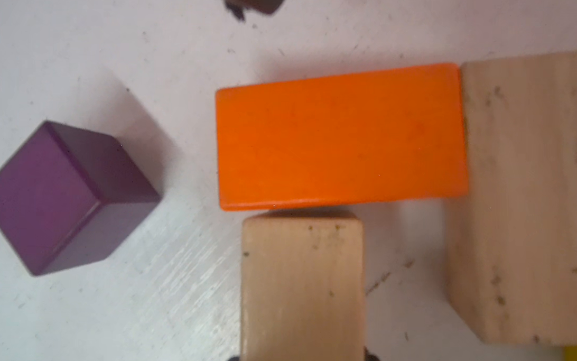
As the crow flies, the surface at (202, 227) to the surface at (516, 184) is 9.2cm.
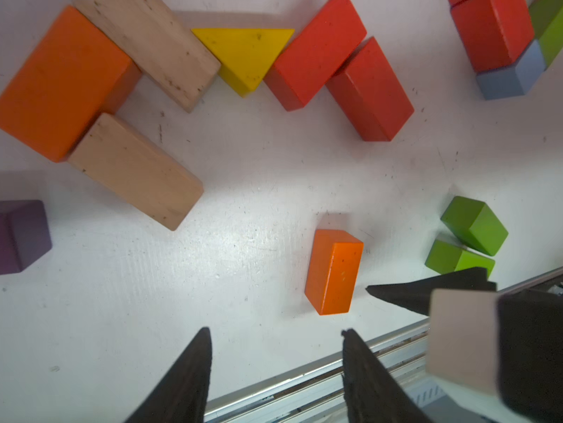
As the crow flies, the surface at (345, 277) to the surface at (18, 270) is 19.8cm.
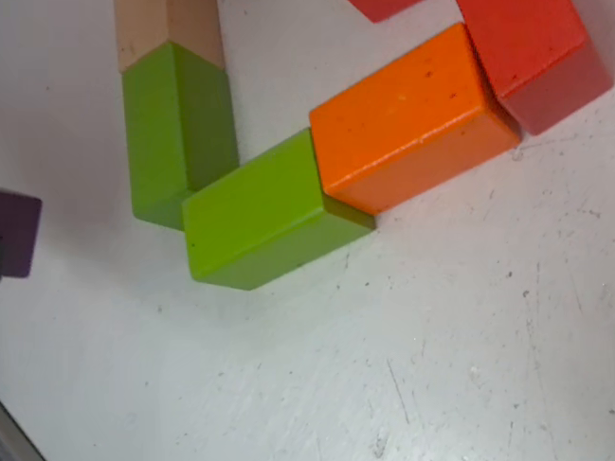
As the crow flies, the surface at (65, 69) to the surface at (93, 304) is 12.3cm.
